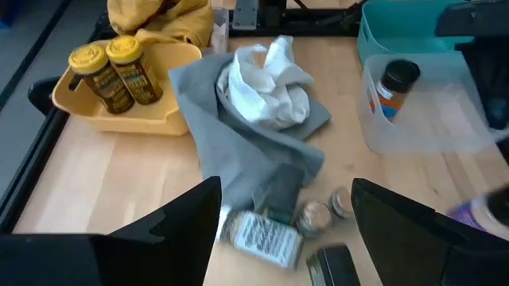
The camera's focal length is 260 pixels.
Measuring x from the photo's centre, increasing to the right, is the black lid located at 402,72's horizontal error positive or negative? positive
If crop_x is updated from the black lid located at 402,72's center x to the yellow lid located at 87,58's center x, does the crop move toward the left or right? left
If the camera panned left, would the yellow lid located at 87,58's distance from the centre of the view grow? no
